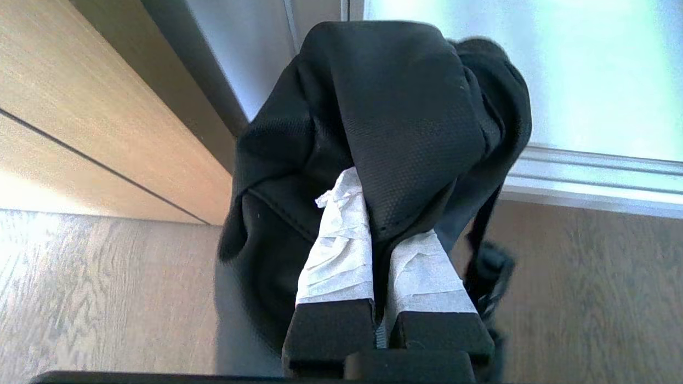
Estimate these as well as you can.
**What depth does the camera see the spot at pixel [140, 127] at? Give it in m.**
Approx. 0.319m.

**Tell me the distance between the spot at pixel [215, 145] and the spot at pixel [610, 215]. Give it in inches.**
Approx. 33.6in.

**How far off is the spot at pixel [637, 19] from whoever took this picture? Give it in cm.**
Approx. 84.8cm.

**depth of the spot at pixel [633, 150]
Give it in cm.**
Approx. 76.2cm.

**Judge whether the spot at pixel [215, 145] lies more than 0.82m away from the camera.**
No.

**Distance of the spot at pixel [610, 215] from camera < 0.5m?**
No.

